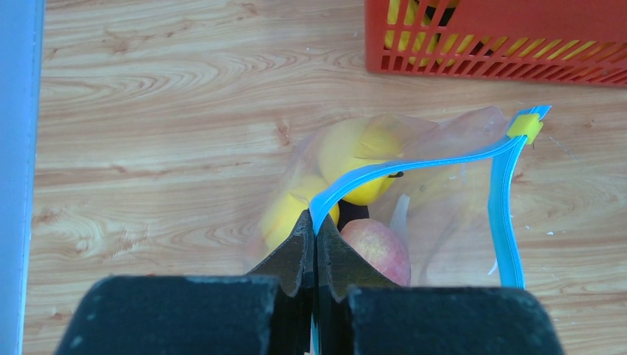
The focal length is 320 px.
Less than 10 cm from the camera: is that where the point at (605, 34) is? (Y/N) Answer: N
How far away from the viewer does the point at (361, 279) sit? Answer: Relative to the camera, the point at (361, 279) sits at a depth of 7.7 cm.
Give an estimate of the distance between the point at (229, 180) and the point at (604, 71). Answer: The direct distance between the point at (229, 180) and the point at (604, 71) works out to 43.8 cm.
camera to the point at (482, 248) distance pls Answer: The z-distance from the camera to the point at (482, 248) is 36.3 cm.
